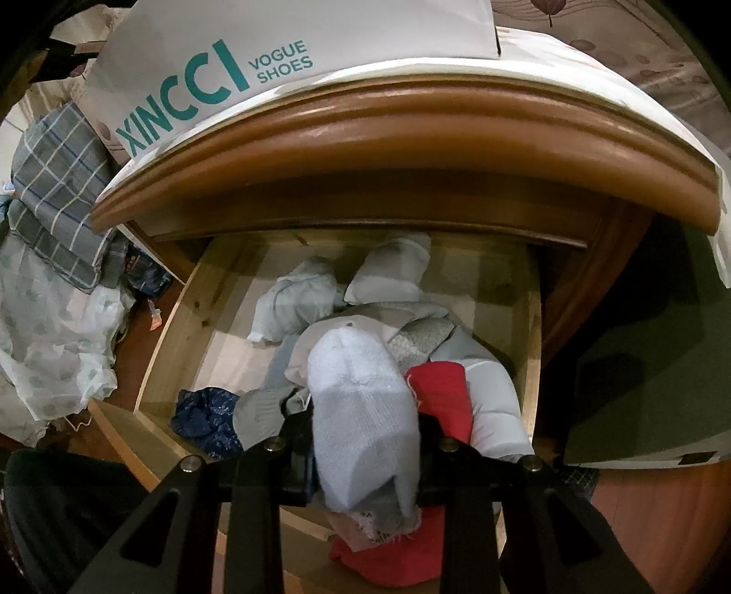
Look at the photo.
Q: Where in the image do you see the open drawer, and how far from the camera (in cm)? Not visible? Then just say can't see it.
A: [183, 329], 28.7 cm
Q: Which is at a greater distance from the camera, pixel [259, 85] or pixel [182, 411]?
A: pixel [182, 411]
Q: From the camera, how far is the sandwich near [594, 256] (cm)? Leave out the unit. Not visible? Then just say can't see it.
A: can't see it
